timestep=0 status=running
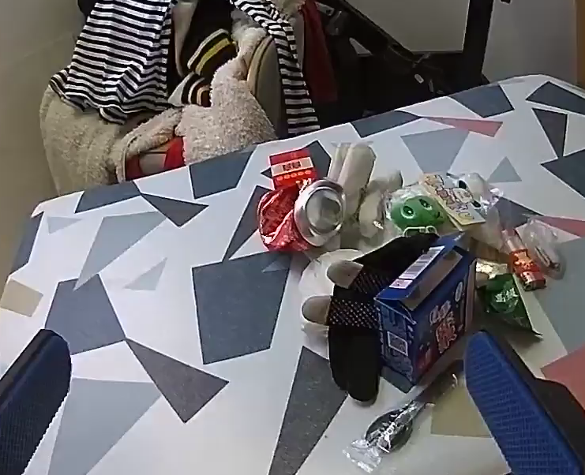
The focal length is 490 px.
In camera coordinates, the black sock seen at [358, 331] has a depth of 400 mm.
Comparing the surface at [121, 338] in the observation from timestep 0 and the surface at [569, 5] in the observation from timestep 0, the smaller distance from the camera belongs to the surface at [121, 338] in the observation from timestep 0.
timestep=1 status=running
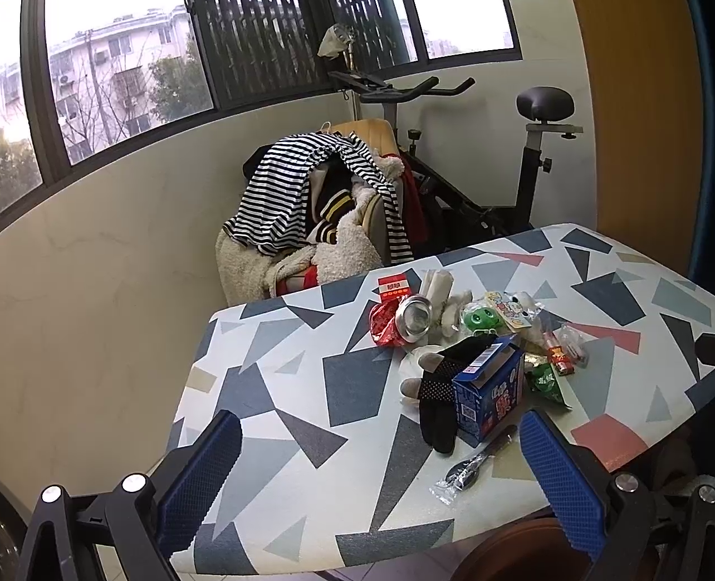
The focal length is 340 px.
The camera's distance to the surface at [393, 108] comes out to 1229 mm.
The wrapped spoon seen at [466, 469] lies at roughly 307 mm from the camera.
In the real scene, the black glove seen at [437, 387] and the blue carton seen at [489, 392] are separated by 79 mm, point to point.
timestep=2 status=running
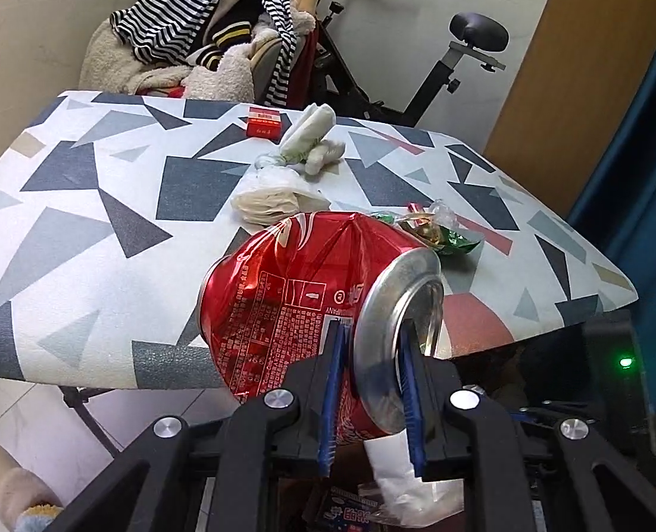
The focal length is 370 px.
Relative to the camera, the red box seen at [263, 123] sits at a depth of 553 mm.
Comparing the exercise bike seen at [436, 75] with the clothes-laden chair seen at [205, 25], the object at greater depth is the exercise bike.
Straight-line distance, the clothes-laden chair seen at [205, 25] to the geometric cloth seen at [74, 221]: 741 mm.
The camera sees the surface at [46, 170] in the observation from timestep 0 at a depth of 1140 mm.
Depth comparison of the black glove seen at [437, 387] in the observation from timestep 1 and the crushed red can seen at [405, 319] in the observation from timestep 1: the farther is the crushed red can.
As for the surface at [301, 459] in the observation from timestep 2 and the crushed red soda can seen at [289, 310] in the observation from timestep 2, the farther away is the crushed red soda can seen at [289, 310] in the observation from timestep 2.
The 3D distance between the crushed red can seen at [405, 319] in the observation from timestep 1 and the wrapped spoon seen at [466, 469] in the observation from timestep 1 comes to 214 mm.
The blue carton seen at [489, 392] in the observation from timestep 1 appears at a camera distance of 306 mm.
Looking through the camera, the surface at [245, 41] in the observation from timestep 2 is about 771 mm away.
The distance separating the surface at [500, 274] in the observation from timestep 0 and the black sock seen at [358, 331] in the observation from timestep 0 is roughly 134 mm.
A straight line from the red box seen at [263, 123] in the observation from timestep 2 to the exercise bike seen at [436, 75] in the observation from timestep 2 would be 801 mm long.
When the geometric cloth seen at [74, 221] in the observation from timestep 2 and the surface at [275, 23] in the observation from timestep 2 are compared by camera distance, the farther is the surface at [275, 23] in the observation from timestep 2.
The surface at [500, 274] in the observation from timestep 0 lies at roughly 398 mm from the camera.
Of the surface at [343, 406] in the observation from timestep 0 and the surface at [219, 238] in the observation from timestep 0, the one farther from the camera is the surface at [219, 238] in the observation from timestep 0.
